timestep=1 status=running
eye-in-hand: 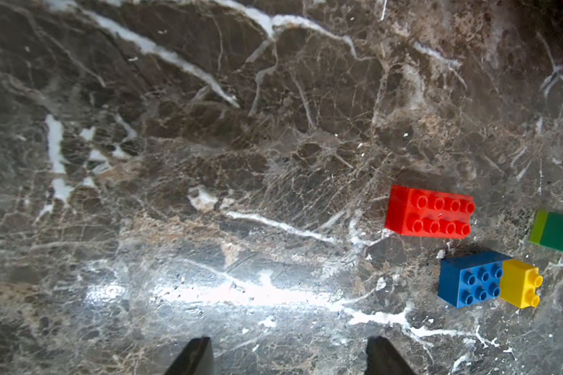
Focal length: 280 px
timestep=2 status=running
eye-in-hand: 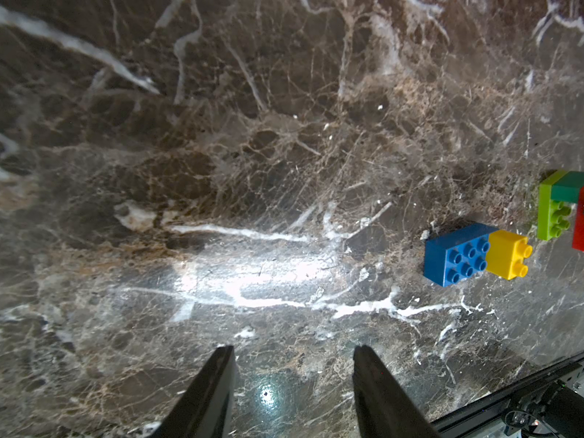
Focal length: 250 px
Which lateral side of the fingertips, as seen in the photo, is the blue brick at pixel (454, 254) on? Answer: Right.
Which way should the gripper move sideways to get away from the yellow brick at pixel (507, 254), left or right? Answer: Left.
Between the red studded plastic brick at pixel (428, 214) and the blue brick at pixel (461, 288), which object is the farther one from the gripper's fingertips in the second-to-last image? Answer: The blue brick.
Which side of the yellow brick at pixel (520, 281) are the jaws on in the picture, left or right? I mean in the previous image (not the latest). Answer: Left.
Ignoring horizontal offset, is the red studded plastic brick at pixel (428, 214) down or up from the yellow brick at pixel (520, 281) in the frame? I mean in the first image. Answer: Up.
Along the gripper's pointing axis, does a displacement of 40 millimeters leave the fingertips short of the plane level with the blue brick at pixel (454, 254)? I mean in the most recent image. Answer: Yep.
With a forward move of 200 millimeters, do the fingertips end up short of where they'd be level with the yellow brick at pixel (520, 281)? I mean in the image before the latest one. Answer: Nope.
